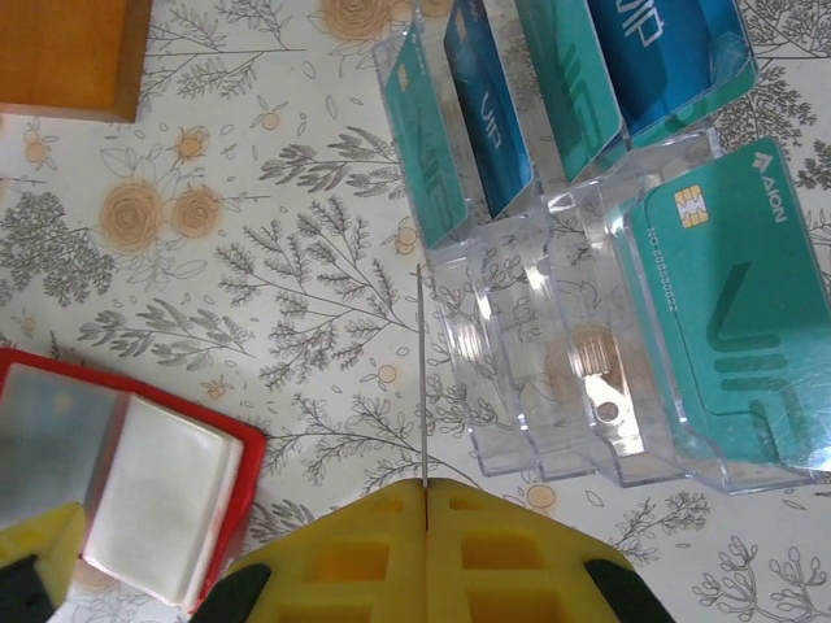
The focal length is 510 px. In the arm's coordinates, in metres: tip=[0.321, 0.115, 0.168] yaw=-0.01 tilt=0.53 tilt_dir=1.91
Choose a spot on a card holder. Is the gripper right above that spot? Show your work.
Card holder: at (520, 351)
Going straight down, the gripper lands at: (484, 403)
Gap right in the picture ≈ 0.018 m
Gap up in the picture ≈ 0.025 m
Picture right, in the arm's axes = (cos(yaw), sin(yaw)) = (cos(-0.01), sin(-0.01)) = (1.000, -0.010)
Picture up, in the arm's axes = (-sin(yaw), cos(yaw)) = (0.010, 1.000)
Move = gap right * picture right + gap up * picture up = 0.018 * (1.000, -0.010) + 0.025 * (0.010, 1.000) = (0.018, 0.025) m
Goal = tip + move = (0.321, 0.115) + (0.018, 0.025) = (0.339, 0.140) m
Length of the move = sqrt(0.018^2 + 0.025^2) = 0.031 m
Lined up (within 0.02 m)? 0.031 >= 0.02, so no
